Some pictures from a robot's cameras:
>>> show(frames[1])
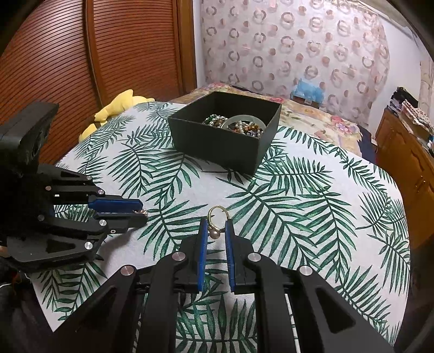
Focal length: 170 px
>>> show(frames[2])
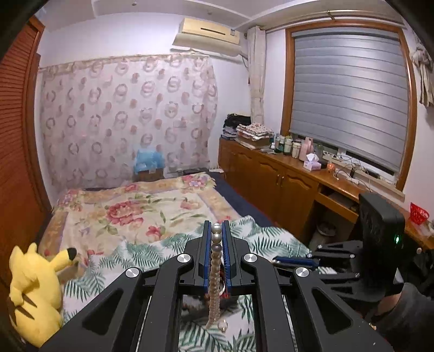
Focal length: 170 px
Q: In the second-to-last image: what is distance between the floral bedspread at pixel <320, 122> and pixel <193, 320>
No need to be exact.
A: 125 cm
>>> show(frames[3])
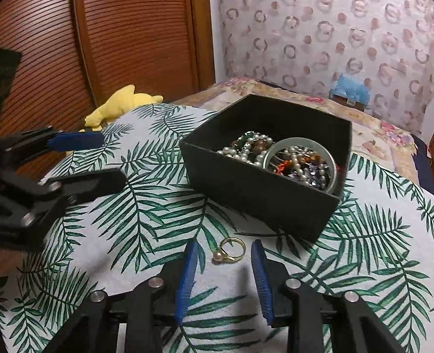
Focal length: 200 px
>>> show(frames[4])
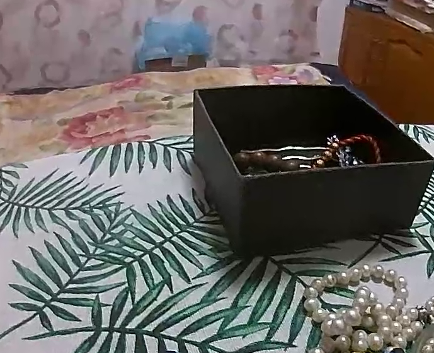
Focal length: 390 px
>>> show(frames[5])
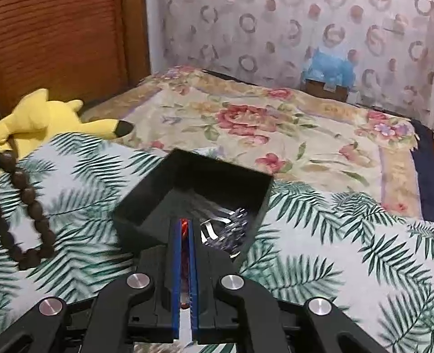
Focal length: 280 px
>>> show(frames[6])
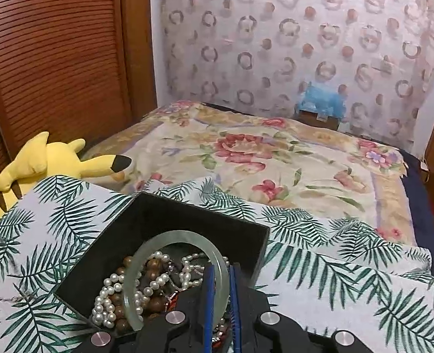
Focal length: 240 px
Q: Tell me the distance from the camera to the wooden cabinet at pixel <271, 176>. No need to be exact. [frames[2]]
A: 159 cm
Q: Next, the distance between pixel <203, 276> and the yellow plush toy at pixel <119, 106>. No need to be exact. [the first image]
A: 76 cm
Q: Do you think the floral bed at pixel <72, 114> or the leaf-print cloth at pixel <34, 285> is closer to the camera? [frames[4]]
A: The leaf-print cloth
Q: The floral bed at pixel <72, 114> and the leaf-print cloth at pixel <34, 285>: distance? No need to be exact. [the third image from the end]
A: 105 cm
